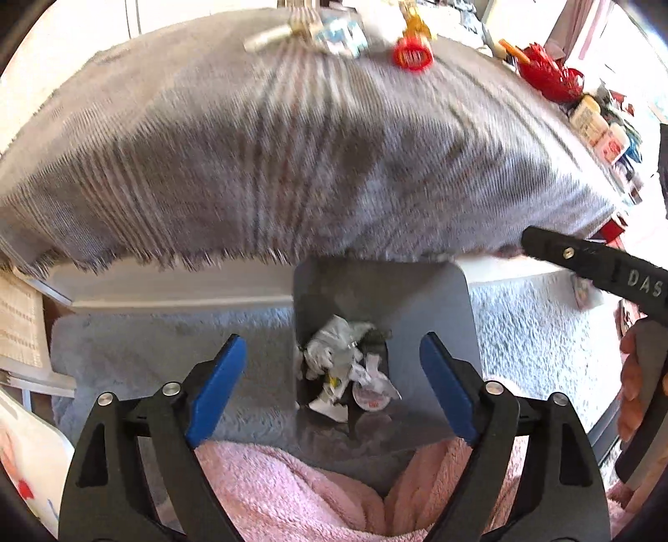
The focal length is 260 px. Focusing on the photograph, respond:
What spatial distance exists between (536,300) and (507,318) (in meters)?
0.157

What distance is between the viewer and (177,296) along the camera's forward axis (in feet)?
1.217

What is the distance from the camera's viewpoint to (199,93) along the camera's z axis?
0.110 meters

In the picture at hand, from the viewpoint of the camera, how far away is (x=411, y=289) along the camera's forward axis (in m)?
0.251

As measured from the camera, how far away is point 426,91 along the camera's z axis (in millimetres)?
147

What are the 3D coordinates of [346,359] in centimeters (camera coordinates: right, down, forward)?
(1.9, 14.1, 38.3)

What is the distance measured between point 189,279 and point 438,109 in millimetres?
375

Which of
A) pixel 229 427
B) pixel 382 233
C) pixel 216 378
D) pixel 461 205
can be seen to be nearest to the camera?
pixel 216 378

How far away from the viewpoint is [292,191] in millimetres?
160

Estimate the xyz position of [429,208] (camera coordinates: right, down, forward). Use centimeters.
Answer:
(7.8, -4.9, 19.6)

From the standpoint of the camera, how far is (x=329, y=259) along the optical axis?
9.87 inches

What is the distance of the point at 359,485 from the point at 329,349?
0.243 meters

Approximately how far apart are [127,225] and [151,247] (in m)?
0.037

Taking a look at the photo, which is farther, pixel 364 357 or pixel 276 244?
pixel 364 357

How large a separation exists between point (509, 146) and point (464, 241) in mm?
133

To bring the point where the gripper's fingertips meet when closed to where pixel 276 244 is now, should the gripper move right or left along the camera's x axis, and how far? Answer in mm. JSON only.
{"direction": "left", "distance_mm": 50}

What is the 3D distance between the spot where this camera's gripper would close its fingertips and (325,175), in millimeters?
94

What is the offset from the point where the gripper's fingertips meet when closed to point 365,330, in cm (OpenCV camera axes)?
(5.1, 6.8, 28.5)

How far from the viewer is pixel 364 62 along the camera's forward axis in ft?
0.510

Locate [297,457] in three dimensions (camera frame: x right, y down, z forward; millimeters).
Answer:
(-60, 308, 335)

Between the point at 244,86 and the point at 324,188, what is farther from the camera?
the point at 324,188

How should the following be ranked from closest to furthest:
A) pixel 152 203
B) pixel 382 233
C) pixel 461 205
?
pixel 152 203 → pixel 461 205 → pixel 382 233

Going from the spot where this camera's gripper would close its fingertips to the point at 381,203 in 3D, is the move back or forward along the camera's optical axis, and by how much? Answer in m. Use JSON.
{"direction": "forward", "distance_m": 0.053}

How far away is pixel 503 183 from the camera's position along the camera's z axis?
0.170 m

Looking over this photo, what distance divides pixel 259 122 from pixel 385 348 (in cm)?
39.0

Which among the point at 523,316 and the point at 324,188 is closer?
the point at 324,188

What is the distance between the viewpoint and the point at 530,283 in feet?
1.919
